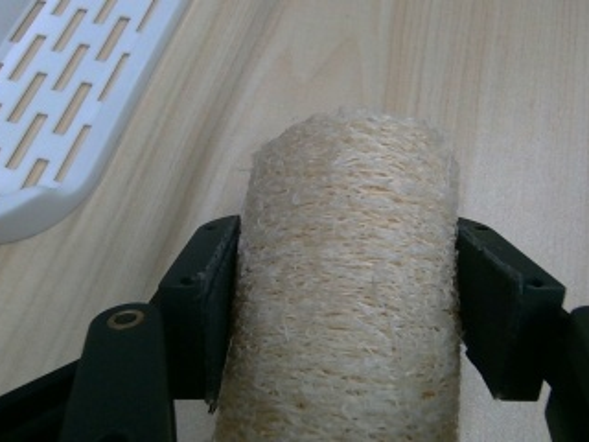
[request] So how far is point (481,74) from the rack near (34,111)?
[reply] 15.7 cm
